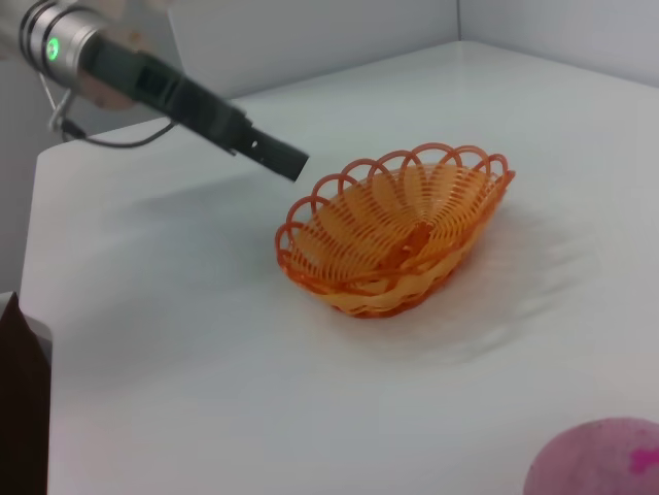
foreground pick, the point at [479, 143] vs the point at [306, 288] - The point at [306, 288]
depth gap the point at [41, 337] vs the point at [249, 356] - 67 mm
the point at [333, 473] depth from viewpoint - 264 mm
